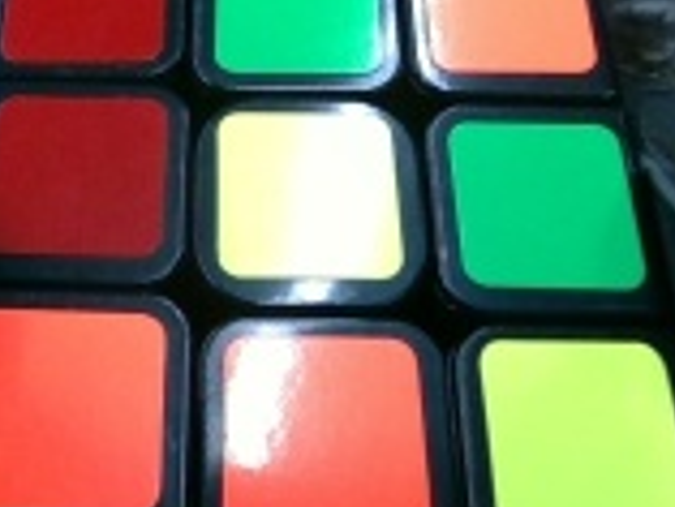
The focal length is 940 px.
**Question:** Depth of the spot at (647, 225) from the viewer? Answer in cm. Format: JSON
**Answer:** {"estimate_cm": 9.0}

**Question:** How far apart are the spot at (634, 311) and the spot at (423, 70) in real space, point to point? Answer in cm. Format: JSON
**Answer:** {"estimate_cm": 3.0}

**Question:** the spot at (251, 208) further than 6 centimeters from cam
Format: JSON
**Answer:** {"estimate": true}

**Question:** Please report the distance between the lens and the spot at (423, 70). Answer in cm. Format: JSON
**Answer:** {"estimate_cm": 9.3}

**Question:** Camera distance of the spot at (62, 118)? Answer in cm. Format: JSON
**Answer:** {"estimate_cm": 8.7}

